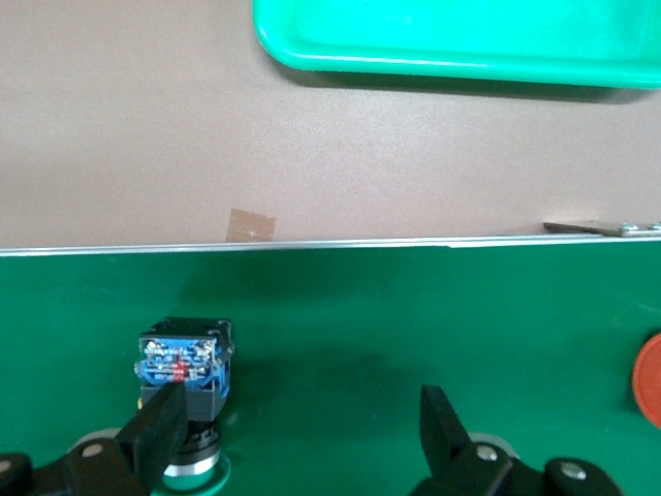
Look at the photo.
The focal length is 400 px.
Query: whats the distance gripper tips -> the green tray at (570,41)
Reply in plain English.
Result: The straight-line distance between the gripper tips and the green tray at (570,41) is 10.0 inches.
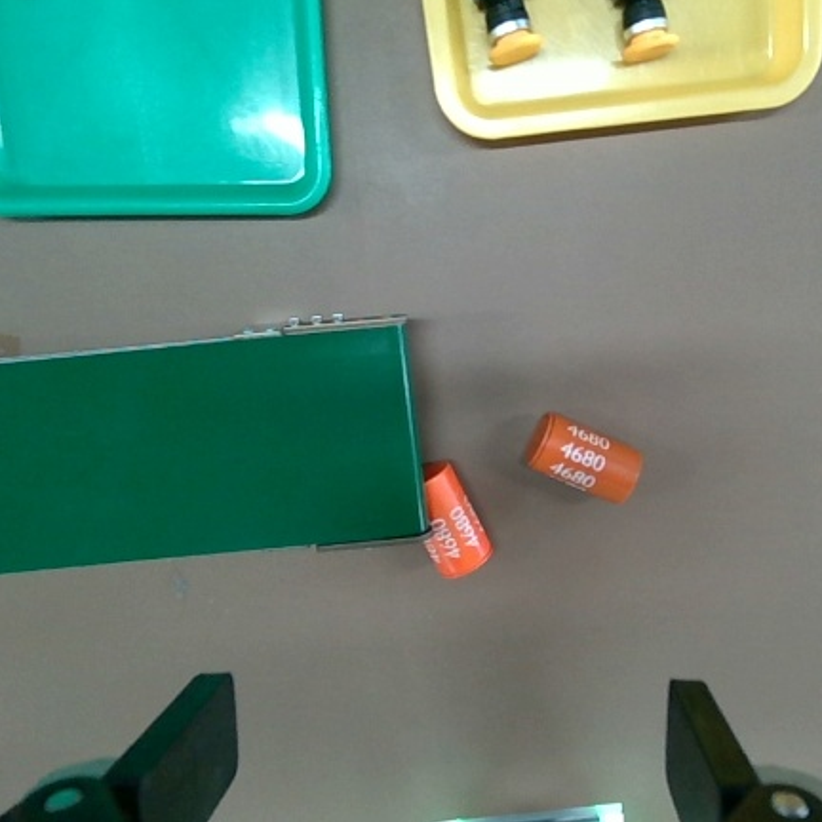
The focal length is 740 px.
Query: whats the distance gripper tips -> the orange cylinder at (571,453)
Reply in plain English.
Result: The straight-line distance between the gripper tips and the orange cylinder at (571,453) is 15.3 inches.
